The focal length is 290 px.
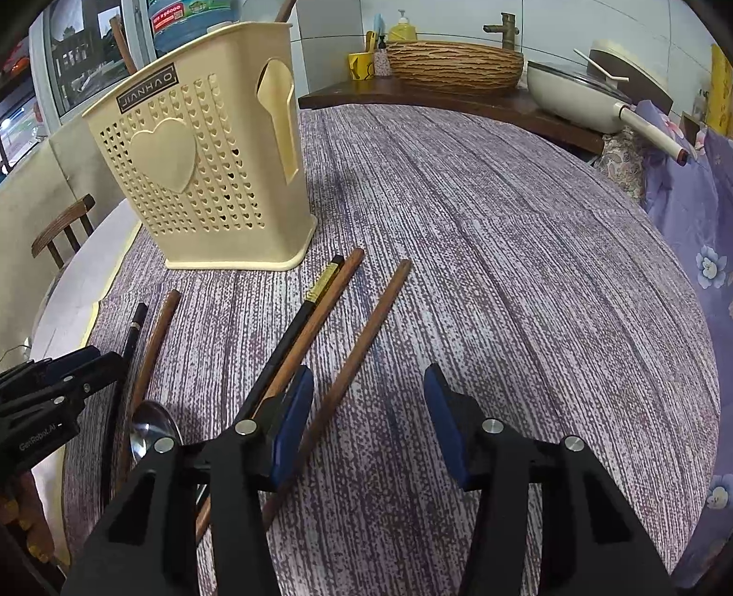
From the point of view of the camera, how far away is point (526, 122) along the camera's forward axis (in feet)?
1.543

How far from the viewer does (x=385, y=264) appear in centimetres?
18.7

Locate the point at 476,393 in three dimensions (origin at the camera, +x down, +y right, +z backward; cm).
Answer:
(4.6, 5.3, -12.7)

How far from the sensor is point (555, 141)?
47.9 cm

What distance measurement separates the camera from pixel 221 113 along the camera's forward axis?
0.105 metres

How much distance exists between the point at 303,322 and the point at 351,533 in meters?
0.112

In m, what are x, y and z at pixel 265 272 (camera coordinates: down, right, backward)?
(-0.018, -0.070, -0.191)

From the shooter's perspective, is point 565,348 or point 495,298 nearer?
point 565,348

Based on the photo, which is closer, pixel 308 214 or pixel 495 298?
pixel 495 298

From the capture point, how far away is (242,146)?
0.395 feet

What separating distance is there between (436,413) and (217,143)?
0.523 feet

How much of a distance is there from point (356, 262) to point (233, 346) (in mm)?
92

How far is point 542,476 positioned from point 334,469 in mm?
85

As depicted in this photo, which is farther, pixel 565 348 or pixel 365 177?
pixel 365 177

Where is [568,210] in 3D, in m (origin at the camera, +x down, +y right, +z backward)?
(-0.084, 0.194, -0.218)

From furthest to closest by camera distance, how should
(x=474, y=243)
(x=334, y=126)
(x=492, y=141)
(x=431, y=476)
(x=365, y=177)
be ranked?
1. (x=334, y=126)
2. (x=492, y=141)
3. (x=365, y=177)
4. (x=474, y=243)
5. (x=431, y=476)

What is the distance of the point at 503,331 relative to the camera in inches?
5.79

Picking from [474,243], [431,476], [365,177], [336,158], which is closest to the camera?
[431,476]

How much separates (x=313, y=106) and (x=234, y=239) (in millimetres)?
684

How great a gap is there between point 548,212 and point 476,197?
0.230 ft

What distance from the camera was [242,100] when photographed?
101 millimetres

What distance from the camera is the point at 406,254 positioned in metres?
0.191

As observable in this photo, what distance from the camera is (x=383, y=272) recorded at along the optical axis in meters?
0.183
